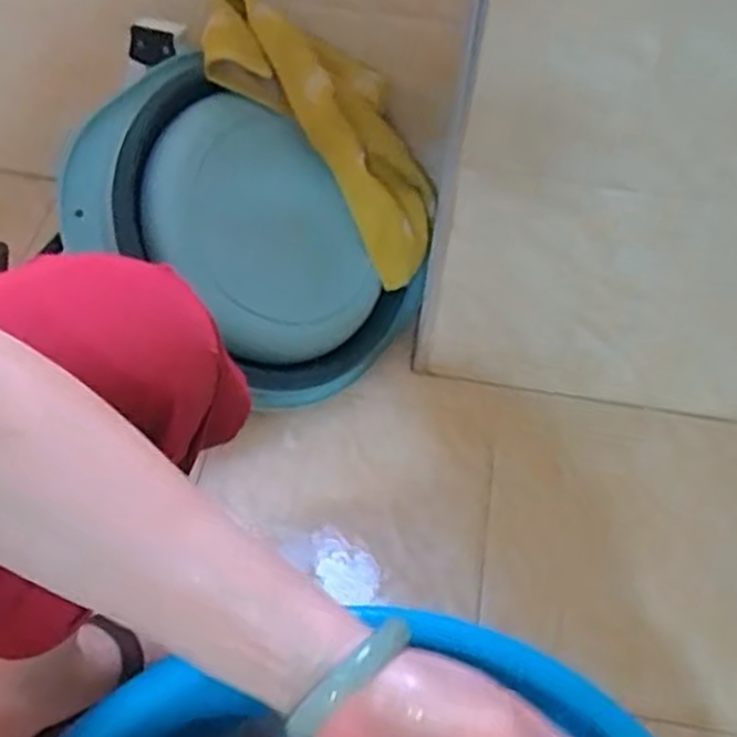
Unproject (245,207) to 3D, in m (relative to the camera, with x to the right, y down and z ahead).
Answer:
(-0.118, -0.153, 0.809)

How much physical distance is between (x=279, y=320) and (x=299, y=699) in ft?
1.75

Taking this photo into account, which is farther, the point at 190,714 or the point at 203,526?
the point at 190,714

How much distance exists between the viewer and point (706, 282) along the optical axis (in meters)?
0.78

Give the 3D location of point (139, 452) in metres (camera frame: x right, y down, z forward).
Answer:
(-0.094, 0.035, 0.343)

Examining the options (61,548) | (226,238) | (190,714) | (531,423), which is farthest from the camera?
(531,423)

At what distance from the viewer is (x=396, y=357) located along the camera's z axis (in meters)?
0.94

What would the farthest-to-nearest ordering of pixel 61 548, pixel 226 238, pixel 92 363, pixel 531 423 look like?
pixel 531 423 > pixel 226 238 > pixel 92 363 > pixel 61 548

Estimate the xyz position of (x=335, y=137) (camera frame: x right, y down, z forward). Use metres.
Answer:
(-0.033, -0.228, 0.848)

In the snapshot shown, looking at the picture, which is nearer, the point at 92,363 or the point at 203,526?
the point at 203,526

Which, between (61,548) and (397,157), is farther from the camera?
(397,157)

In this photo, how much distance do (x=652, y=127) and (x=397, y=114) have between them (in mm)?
385

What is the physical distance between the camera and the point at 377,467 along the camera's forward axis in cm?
86.9

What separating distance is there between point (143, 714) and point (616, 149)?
22.58 inches

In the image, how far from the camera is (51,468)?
0.32 meters

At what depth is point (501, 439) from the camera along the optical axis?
34.49 inches

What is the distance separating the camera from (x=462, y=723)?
32.8cm

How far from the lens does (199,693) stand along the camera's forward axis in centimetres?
59.7

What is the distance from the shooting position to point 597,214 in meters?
0.76

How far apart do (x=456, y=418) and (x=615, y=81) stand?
36.3 centimetres

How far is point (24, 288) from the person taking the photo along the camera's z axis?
0.38 m

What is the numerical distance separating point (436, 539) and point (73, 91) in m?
0.67

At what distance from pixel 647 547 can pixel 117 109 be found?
656 mm
